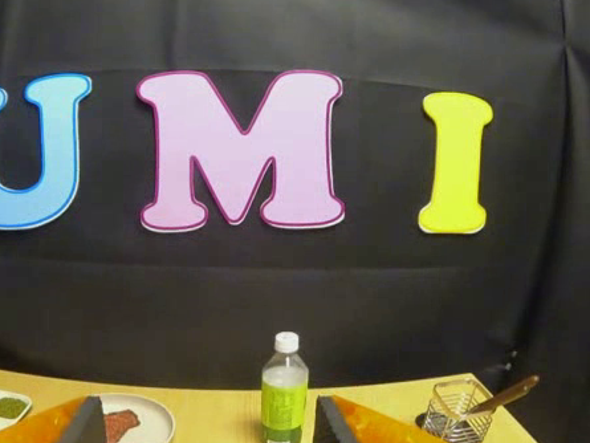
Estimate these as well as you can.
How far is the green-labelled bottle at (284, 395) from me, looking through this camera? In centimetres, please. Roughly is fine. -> 51 cm
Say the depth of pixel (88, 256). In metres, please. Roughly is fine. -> 0.72 m
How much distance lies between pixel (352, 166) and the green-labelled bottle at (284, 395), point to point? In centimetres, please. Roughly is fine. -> 47 cm
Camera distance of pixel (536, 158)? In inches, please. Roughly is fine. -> 34 in
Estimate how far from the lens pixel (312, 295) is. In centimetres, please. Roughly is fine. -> 80 cm
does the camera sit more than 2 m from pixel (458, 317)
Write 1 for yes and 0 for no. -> 0
